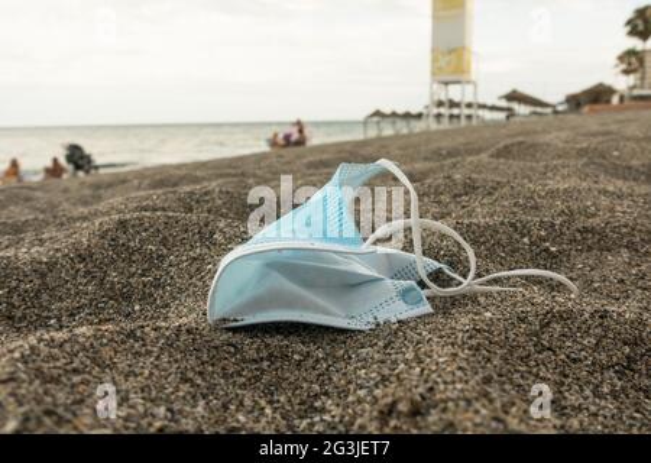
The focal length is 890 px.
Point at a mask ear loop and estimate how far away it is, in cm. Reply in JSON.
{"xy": [454, 236], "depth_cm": 51.1}
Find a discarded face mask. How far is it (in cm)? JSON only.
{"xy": [339, 266], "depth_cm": 49.7}
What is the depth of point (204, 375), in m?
0.434
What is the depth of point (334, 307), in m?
0.491
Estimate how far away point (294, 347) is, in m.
0.468
